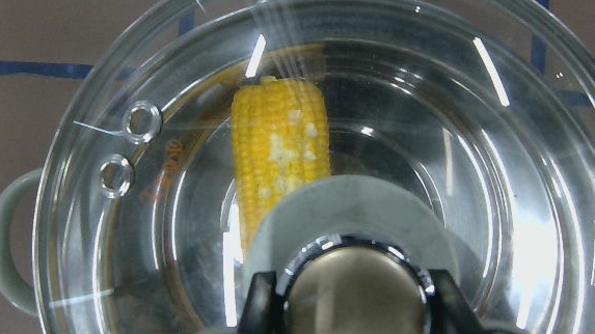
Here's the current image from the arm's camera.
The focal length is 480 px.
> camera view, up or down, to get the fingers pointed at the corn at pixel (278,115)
Up.
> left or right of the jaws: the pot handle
Left.
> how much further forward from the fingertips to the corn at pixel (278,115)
3.0 in.
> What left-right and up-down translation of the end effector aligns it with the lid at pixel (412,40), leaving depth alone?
1.2 in right and 3.4 in up.
